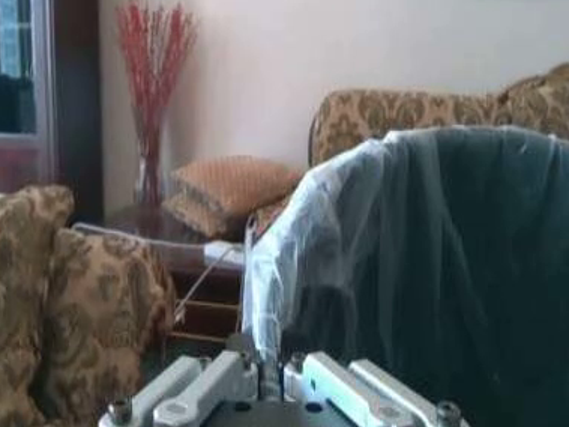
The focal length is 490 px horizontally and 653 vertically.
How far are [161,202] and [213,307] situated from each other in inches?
32.20

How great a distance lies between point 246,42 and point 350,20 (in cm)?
51.3

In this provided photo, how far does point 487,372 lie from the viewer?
0.962 feet

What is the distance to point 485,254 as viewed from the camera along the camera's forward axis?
11.23 inches

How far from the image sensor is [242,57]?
95.87 inches

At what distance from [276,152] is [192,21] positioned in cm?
66.8

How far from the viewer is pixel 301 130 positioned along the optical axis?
7.953 feet

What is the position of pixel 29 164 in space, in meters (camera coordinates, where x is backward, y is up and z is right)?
(-2.218, 0.175, -1.214)

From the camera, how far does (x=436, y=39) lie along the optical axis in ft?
7.53

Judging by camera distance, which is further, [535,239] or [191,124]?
[191,124]

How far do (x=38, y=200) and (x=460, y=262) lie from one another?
1.03 metres

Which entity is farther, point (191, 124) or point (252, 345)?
point (191, 124)

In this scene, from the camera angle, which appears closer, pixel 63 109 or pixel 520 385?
pixel 520 385

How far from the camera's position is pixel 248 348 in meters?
0.19

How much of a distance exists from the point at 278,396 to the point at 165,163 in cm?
246.6

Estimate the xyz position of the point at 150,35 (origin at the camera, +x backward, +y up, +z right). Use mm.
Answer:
(-2368, 672, -669)

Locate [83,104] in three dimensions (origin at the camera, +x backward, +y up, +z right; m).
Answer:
(-2.399, 0.420, -1.028)

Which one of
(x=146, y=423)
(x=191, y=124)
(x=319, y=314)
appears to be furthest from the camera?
(x=191, y=124)

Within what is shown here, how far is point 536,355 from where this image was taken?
0.953ft

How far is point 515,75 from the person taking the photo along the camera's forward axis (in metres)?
2.26

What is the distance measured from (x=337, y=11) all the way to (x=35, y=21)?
141.3 centimetres

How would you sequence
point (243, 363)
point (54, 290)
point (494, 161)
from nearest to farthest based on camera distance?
point (243, 363) < point (494, 161) < point (54, 290)

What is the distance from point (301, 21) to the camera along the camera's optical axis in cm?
237.3
